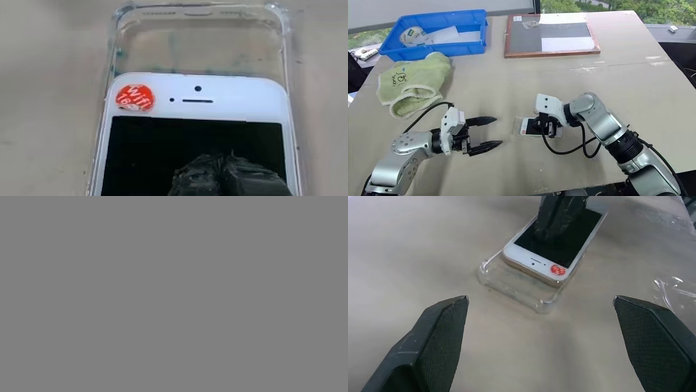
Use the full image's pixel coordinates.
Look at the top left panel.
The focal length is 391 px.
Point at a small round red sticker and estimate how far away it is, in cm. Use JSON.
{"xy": [133, 97], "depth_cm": 11.9}
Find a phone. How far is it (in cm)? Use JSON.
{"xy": [135, 178], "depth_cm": 10.9}
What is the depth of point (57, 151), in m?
0.115
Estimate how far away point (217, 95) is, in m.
0.120
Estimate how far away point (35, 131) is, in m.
0.117
